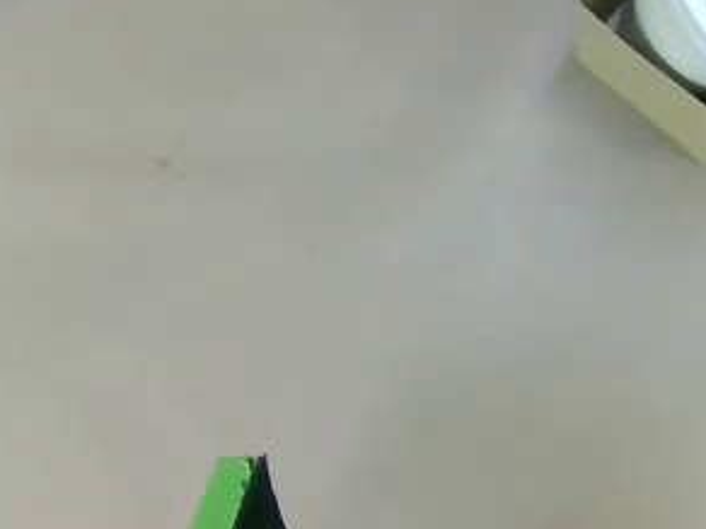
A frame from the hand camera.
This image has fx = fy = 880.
Which is more close to camera, the spot at pixel (x=661, y=13) or the spot at pixel (x=516, y=199)? Answer: The spot at pixel (x=661, y=13)
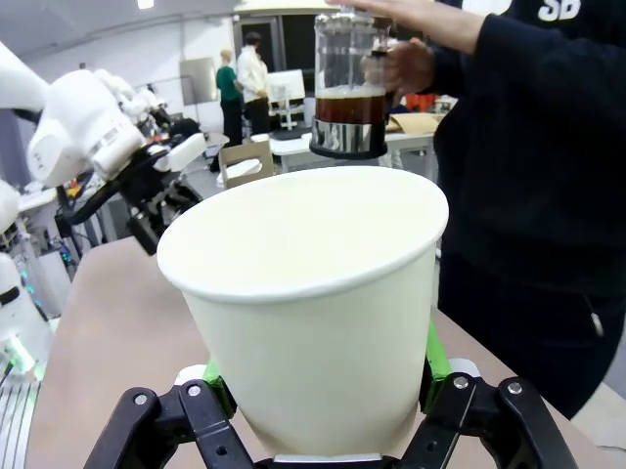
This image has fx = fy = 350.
Which is more close to camera, the spot at pixel (x=257, y=65) or the spot at pixel (x=181, y=59)? Answer: The spot at pixel (x=257, y=65)
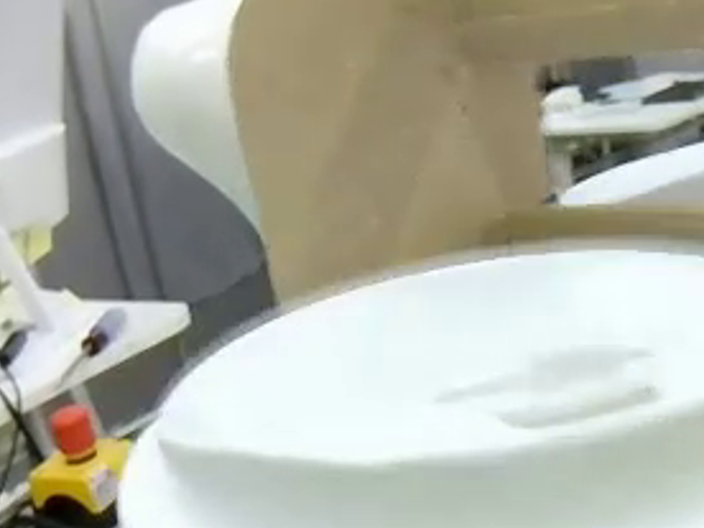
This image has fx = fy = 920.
Which is more close to camera, the spot at pixel (x=1, y=294) or the spot at pixel (x=34, y=368)? Answer: The spot at pixel (x=34, y=368)
